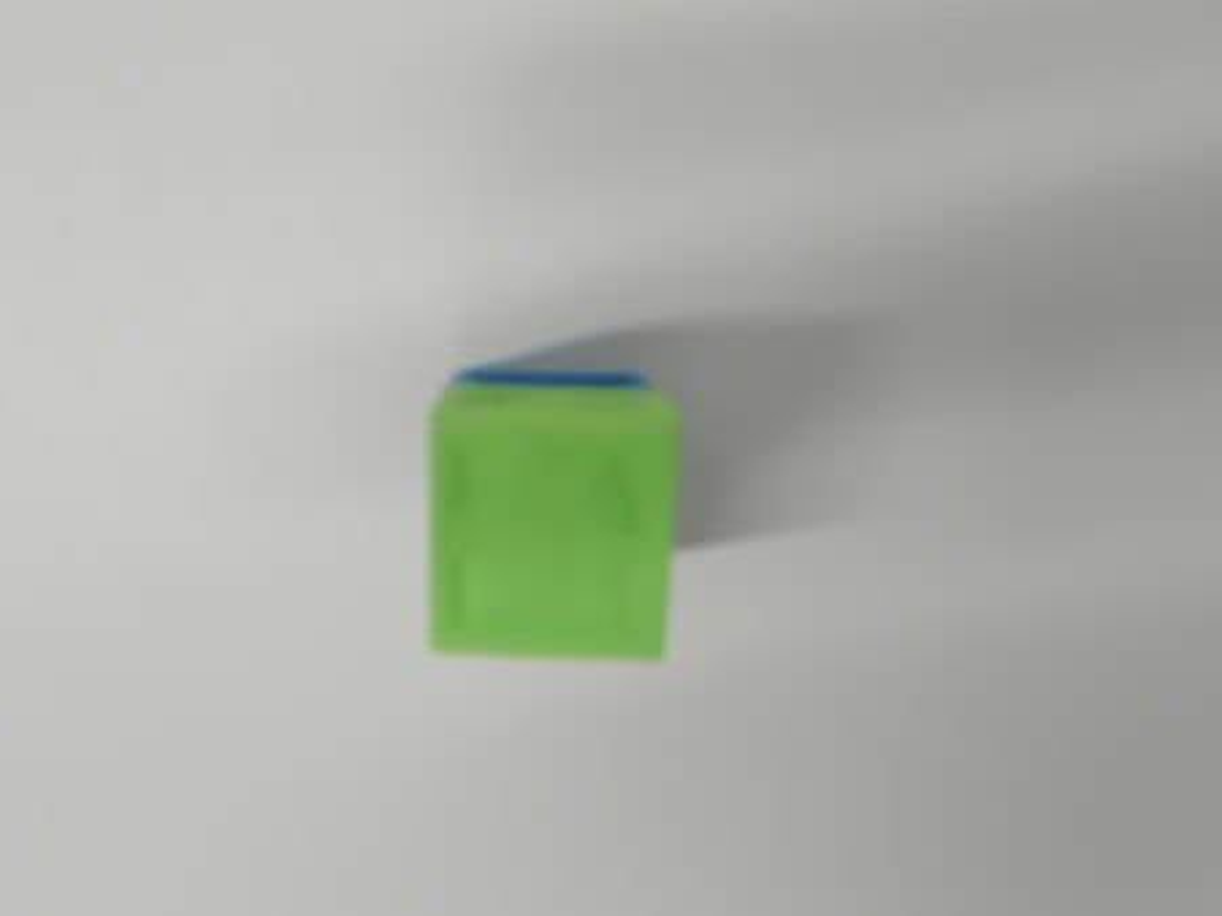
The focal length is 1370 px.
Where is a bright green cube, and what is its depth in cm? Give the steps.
Pixel: (551, 475)
Endpoints: (434, 517), (673, 523)
Size in pixels = sqrt((673 - 434)**2 + (523 - 517)**2) = 239 px
True size ~ 5.2 cm
Distance = focal length * true size / size in pixels = 1370 * 5.2 / 239 = 29.8 cm
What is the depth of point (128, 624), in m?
0.416
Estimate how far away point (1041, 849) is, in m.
0.431
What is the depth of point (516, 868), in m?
0.437
